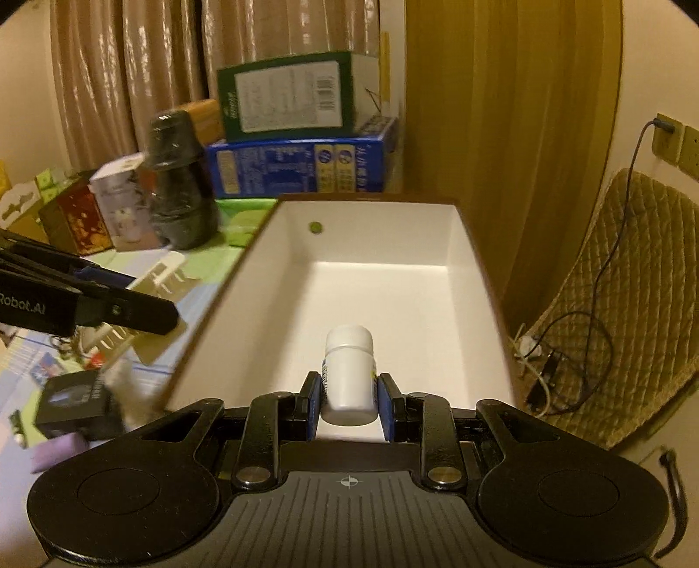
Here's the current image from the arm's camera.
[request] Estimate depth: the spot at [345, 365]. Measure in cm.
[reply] 13.4 cm, roughly.
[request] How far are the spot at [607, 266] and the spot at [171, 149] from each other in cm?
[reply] It's about 84.9 cm.
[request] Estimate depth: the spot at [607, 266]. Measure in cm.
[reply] The spot at [607, 266] sits about 52.5 cm away.
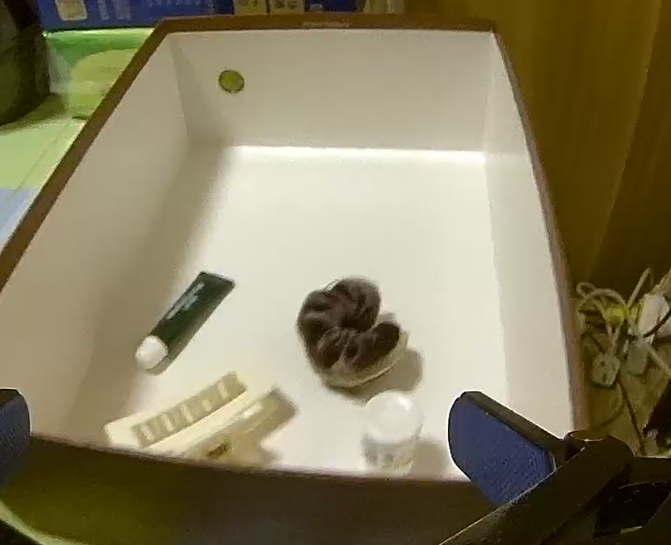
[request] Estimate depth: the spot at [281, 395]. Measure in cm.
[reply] 35.1 cm, roughly.
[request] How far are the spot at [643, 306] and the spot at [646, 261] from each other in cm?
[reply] It's about 18.3 cm.
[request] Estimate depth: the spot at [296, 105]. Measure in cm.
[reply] The spot at [296, 105] sits about 48.6 cm away.
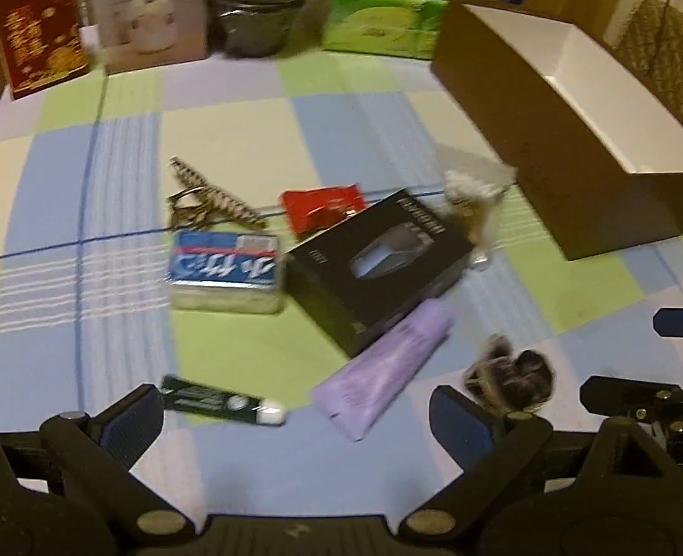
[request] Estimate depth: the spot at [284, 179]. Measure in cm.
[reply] 41.9 cm, roughly.
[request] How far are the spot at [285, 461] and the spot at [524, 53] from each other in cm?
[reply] It's about 64.6 cm.
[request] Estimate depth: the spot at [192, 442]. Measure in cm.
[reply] The spot at [192, 442] sits about 26.6 cm away.
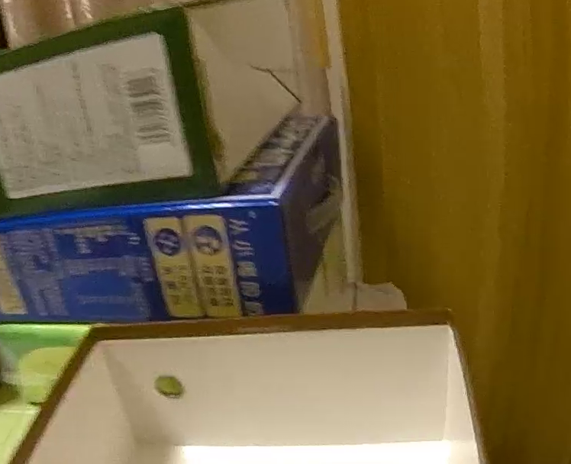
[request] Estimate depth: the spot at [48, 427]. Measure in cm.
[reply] 30.5 cm, roughly.
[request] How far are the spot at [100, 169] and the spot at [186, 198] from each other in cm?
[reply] It's about 6.3 cm.
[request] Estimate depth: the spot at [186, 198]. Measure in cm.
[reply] The spot at [186, 198] sits about 37.0 cm away.
